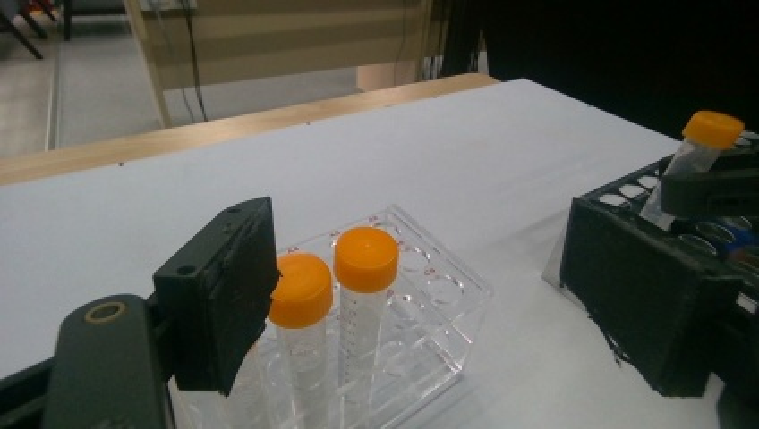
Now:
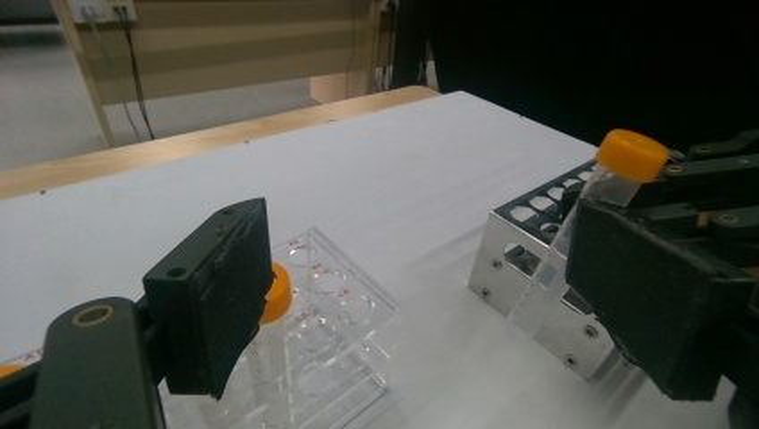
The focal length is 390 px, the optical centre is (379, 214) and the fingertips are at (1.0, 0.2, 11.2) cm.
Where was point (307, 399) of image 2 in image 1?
[388, 379]
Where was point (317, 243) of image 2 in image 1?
[398, 221]
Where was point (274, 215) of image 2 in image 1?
[339, 195]
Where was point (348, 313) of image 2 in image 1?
[435, 292]
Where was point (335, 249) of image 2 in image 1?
[418, 227]
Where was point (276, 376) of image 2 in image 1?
[367, 351]
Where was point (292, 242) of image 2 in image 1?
[372, 218]
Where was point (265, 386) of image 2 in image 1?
[355, 361]
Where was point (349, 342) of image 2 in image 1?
[439, 322]
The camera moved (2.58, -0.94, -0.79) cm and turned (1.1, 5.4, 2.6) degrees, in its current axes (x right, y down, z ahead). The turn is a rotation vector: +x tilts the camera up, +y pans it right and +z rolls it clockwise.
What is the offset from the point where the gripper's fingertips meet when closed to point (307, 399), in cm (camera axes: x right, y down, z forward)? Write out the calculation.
Match in image 1: (388, 379)
Lens distortion: small
Without the rotation = (388, 379) rotated by (-1.1, -5.4, -2.6) degrees = (359, 388)
Disparity in x = 359 - 307 = 52 px
Pixels from centre = 359 - 379 = -20 px
Depth = (focal length * move right - pixels from centre * move ahead) / disparity = (390 * 2.58 - (-20) * (-0.79)) / 52 = (1006.2 - 15.8) / 52 = 990.4 / 52 = 19.0 cm
Right of the camera = (x - centre x) * depth / focal length = (307 - 379) * 19.0 / 390 = -3.5 cm
Down from the camera = (y - centre y) * depth / focal length = (399 - 214) * 19.0 / 390 = 9.0 cm
From the fingertips = (right, down, depth) - fingertips = (-3.5, 9.0, 19.0) - (1.0, 0.2, 11.2) = (-4.5, 8.8, 7.8) cm
Between the fingers? no
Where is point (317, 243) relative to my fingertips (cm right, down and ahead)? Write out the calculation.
Match in image 1: (398, 221)
Lens distortion: small
Without the rotation = (398, 221) rotated by (-1.1, -5.4, -2.6) degrees = (362, 228)
Disparity in x = 362 - 317 = 45 px
Pixels from centre = 362 - 379 = -17 px
Depth = (focal length * move right - pixels from centre * move ahead) / disparity = (390 * 2.58 - (-17) * (-0.79)) / 45 = (1006.2 - 13.43) / 45 = 992.77 / 45 = 22.1 cm
Right of the camera = (x - centre x) * depth / focal length = (317 - 379) * 22.1 / 390 = -3.5 cm
Down from the camera = (y - centre y) * depth / focal length = (243 - 214) * 22.1 / 390 = 1.6 cm
From the fingertips = (right, down, depth) - fingertips = (-3.5, 1.6, 22.1) - (1.0, 0.2, 11.2) = (-4.5, 1.4, 10.9) cm
Between the fingers? no
